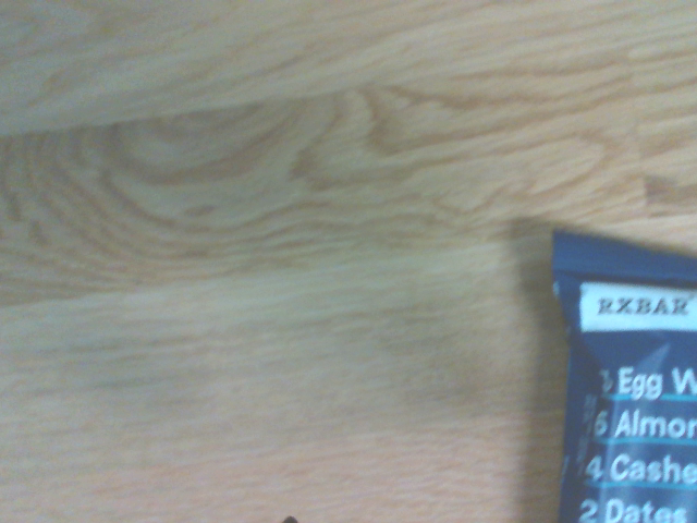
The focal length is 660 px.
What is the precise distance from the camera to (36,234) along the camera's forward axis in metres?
0.204

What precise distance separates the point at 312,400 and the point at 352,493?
2.9 cm

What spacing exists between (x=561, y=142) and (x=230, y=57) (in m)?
0.105

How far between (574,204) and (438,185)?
0.041 meters

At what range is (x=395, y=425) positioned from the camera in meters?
0.197

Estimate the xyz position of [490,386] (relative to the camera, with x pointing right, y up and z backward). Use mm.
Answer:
(42, -39, -197)

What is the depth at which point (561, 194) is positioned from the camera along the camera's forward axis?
201 mm

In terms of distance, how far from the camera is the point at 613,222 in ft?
0.656

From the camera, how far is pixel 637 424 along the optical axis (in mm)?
175

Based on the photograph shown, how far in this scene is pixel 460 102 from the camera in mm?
204

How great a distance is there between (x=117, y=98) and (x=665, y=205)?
0.171 meters

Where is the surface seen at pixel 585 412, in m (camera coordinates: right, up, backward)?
(0.065, -0.043, -0.184)

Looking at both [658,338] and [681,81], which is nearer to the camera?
[658,338]

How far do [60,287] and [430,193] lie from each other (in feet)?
0.381

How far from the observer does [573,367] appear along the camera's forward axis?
190 millimetres

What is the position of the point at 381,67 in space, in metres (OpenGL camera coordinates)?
(0.010, 0.059, -0.206)

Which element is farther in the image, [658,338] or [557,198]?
[557,198]

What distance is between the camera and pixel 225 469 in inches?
7.73

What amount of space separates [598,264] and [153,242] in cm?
13.1

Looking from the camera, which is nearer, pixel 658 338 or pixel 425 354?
pixel 658 338

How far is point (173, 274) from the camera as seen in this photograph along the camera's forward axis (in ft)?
0.662
